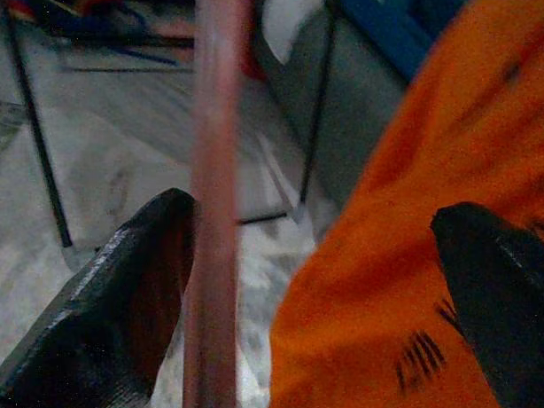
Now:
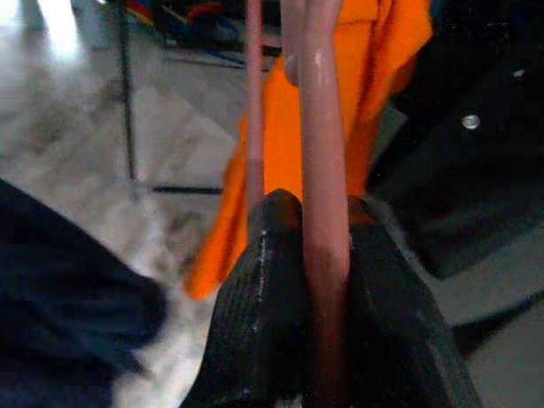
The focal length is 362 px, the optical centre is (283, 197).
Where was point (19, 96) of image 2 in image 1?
out of view
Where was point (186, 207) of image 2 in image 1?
hidden
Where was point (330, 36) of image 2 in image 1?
moved
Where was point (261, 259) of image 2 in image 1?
on the gripper
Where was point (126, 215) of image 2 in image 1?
hidden
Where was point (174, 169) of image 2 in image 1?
[112, 215]
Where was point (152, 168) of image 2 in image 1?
[85, 220]
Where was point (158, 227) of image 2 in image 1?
hidden
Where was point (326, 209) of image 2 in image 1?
moved
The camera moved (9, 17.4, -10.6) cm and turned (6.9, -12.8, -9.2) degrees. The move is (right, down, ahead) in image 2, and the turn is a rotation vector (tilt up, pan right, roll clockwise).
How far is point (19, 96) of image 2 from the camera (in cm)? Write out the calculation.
Same point in image 1: out of view, so can't triangulate
Estimated depth ≈ 104.6 cm
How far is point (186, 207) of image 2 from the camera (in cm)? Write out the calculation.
Same point in image 1: hidden, so can't triangulate
Estimated depth ≈ 92.4 cm
